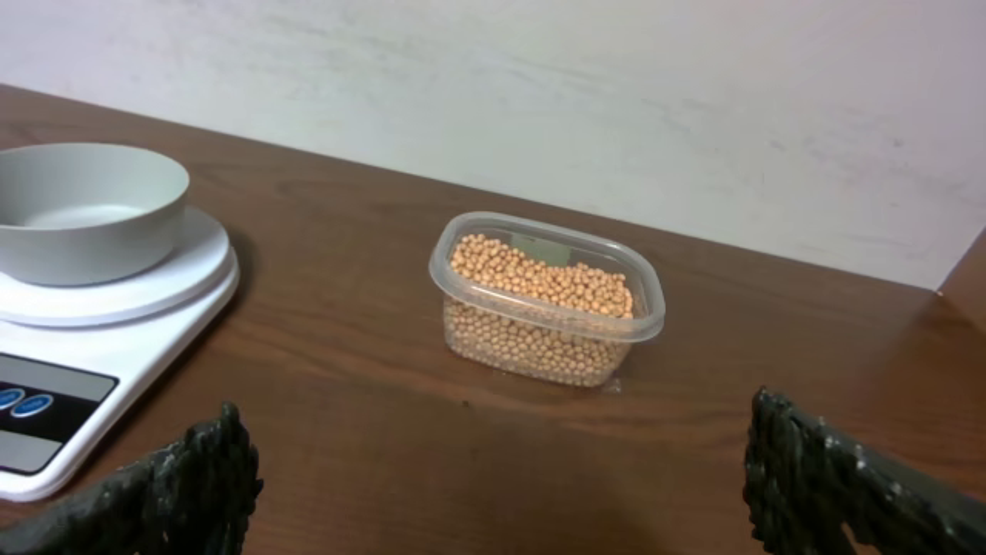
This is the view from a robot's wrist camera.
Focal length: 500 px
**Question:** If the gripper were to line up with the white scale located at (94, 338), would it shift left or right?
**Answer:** Left

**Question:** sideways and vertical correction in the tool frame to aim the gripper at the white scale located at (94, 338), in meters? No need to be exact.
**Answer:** Left: 0.23 m / down: 0.08 m

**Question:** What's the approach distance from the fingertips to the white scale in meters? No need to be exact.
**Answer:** Approx. 0.17 m

